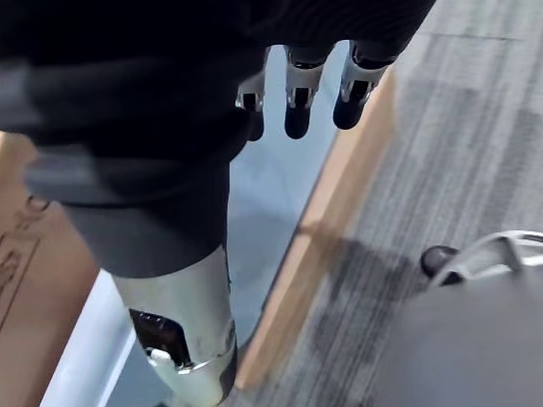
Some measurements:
what is distance of the flat board at pixel (316, 221) to the camera
Its depth is about 45.7 centimetres.
So how far away from us is the spot at (307, 251) in this picture?
47.6 centimetres.
For this image, is the spot at (51, 288) less than 20 centimetres away from the camera? Yes or no?
yes
From the flat board at pixel (316, 221), how far is the spot at (51, 288)?
35.9 centimetres or so.
What depth would a depth sensor at the camera report for the spot at (473, 201)?
It's 53.7 centimetres away.
If you measured from the camera, would the spot at (428, 345) or the spot at (207, 314) be closer?
The nearer one is the spot at (207, 314).
Could you estimate how much farther the spot at (39, 220) is from the camera than the spot at (224, 111)?
The spot at (39, 220) is farther by 7.4 centimetres.
What's the distance between the spot at (473, 201) and the spot at (39, 220)?
roughly 60.2 centimetres
